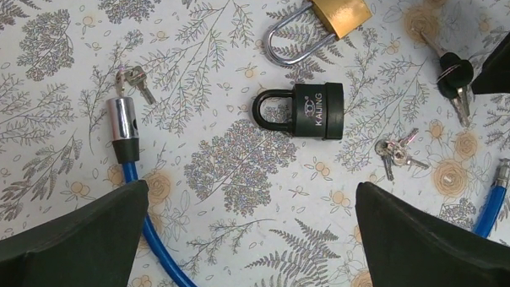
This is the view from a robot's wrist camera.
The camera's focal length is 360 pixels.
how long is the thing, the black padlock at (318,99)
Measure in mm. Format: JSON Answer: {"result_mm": 88}
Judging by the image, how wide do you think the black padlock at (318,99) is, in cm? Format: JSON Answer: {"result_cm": 5.1}
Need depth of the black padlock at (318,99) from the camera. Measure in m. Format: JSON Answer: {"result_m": 0.352}
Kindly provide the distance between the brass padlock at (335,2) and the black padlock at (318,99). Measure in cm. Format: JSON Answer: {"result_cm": 10.7}
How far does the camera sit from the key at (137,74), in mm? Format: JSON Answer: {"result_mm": 358}
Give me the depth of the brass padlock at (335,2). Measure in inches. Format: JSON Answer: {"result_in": 14.7}
